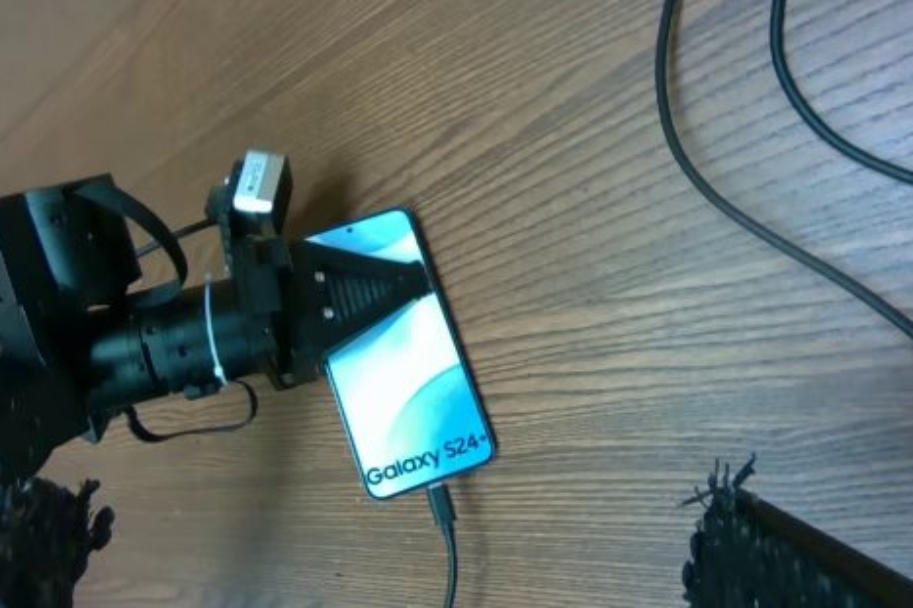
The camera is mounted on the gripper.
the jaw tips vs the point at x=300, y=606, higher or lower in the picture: higher
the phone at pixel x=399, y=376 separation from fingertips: 280 millimetres
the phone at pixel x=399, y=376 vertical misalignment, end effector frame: down 134 millimetres
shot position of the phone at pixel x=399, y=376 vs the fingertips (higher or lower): higher
